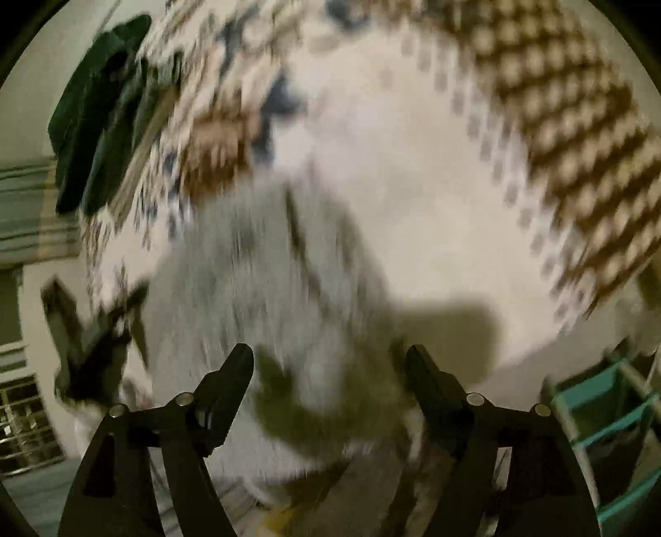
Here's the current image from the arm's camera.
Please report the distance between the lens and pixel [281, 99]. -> Approx. 6.9 inches.
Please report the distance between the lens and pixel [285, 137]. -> Approx. 6.9 inches.
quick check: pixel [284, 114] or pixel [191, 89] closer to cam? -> Pixel [284, 114].
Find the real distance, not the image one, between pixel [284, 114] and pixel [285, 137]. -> Approx. 0.9 inches.
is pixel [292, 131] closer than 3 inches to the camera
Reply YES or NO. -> NO.
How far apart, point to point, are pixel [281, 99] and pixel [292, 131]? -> Approx. 1.7 inches.
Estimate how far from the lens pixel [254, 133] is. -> Approx. 7.6 inches.
